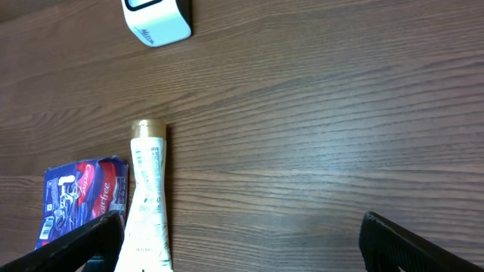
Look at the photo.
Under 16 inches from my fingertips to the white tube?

Yes.

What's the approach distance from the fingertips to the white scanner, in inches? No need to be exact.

13 inches forward.

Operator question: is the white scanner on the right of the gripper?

No.

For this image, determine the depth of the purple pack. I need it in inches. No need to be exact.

13 inches or so.

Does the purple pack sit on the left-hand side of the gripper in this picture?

Yes.

